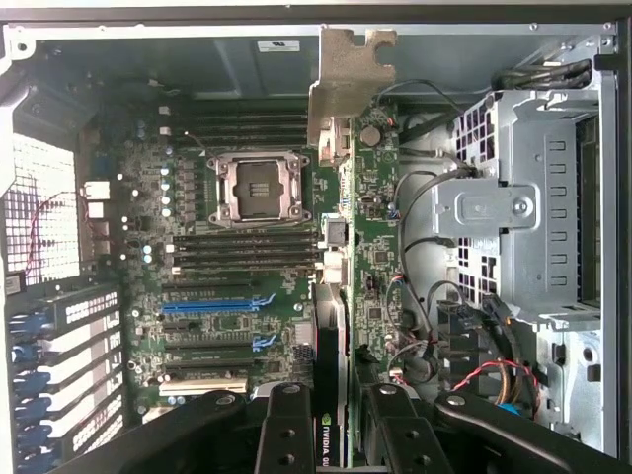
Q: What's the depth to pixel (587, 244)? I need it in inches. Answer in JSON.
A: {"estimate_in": 12.7}
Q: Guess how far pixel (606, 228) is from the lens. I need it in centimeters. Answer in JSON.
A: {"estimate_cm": 25.8}
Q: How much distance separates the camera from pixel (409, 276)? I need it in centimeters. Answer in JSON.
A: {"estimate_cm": 41.3}
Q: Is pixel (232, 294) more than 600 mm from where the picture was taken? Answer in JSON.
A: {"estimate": false}
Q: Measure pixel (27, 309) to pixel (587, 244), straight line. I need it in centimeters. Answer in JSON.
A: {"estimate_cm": 43.9}
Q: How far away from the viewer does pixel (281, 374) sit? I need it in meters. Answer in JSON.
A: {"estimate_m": 0.400}
